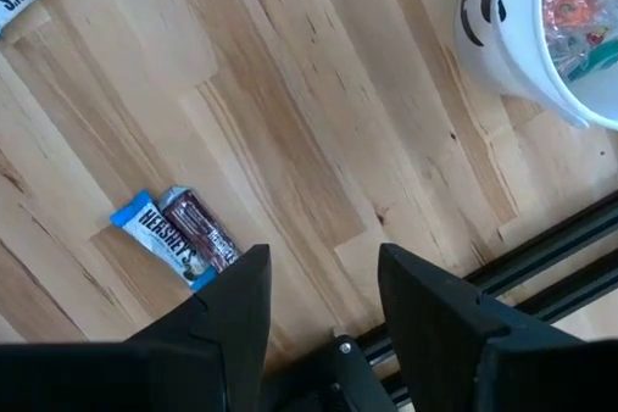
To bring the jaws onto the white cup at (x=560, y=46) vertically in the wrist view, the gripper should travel five centimetres up.
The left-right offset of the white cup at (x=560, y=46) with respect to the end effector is sixteen centimetres right.
